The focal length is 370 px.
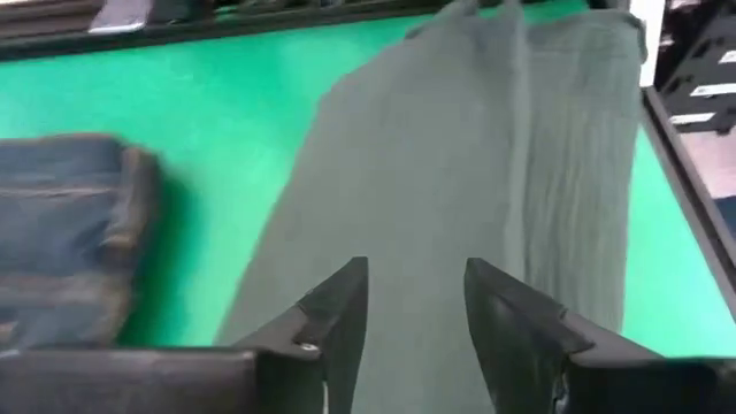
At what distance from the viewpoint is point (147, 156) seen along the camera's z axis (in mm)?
233

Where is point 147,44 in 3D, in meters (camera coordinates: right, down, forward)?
(-0.214, -0.159, 0.352)

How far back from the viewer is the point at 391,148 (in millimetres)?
241

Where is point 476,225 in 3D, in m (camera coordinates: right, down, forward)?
(0.059, 0.009, 0.210)

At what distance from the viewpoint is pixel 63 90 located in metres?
0.336

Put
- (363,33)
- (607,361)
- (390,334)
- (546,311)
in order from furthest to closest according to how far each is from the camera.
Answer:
(363,33)
(390,334)
(546,311)
(607,361)

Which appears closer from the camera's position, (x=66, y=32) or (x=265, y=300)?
(x=265, y=300)

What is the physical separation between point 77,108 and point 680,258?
460 mm

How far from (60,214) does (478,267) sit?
0.227 metres

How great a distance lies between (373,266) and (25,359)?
176mm

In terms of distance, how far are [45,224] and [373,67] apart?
8.90 inches

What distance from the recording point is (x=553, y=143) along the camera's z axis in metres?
0.223

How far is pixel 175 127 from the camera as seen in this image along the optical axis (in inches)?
11.71

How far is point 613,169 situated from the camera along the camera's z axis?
21.4 cm

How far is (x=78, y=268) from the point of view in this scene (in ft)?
0.631

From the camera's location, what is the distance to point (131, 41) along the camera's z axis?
35.1cm

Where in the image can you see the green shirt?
(459, 173)

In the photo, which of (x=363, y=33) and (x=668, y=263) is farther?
(x=363, y=33)
